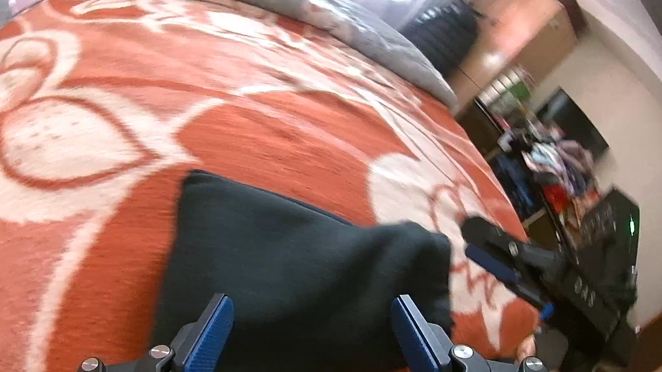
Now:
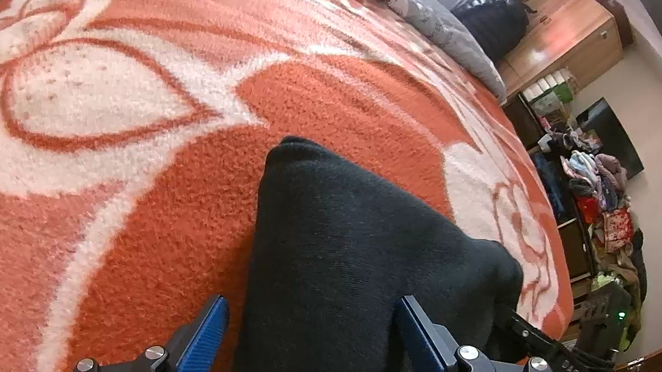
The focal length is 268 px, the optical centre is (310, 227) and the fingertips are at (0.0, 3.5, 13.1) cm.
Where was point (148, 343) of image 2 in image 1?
[111, 319]
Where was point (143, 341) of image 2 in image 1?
[109, 320]
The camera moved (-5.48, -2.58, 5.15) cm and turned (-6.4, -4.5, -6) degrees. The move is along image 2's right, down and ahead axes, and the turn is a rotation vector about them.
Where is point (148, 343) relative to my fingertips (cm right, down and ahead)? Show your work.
Match in image 1: (111, 319)
Lens distortion: significant, but it mostly cancels in the depth
Corrected for the turn = (111, 319) rotated by (6.4, 4.5, 6) degrees = (140, 264)
Disparity in y = 264 - 343 = -79 px
Pixels from centre = 264 - 227 = 37 px
Depth = (focal length * move down - pixels from centre * move ahead) / disparity = (268 * (-2.58) - 37 * 5.15) / (-79) = (-691.44 - 190.55) / (-79) = -881.99 / (-79) = 11.2 cm
Right of the camera ≈ -8.5 cm
Down from the camera ≈ 6.1 cm
From the fingertips = (right, down, depth) - fingertips = (-8.5, 6.1, 11.2) - (0.0, 3.5, 13.1) = (-8.5, 2.6, -1.9) cm
Would closing now pinch that exact spot? no
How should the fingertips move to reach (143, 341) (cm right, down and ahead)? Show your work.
Match in image 1: (109, 320)
Lens distortion: significant, but it mostly cancels in the depth
Corrected for the turn = (109, 320) rotated by (6.4, 4.5, 6) degrees = (139, 265)
Disparity in y = 265 - 341 = -76 px
Pixels from centre = 265 - 227 = 38 px
Depth = (focal length * move down - pixels from centre * move ahead) / disparity = (268 * (-2.58) - 38 * 5.15) / (-76) = (-691.44 - 195.7) / (-76) = -887.14 / (-76) = 11.7 cm
Right of the camera ≈ -9.3 cm
Down from the camera ≈ 6.3 cm
From the fingertips = (right, down, depth) - fingertips = (-9.3, 6.3, 11.7) - (0.0, 3.5, 13.1) = (-9.3, 2.8, -1.4) cm
Would closing now pinch that exact spot? no
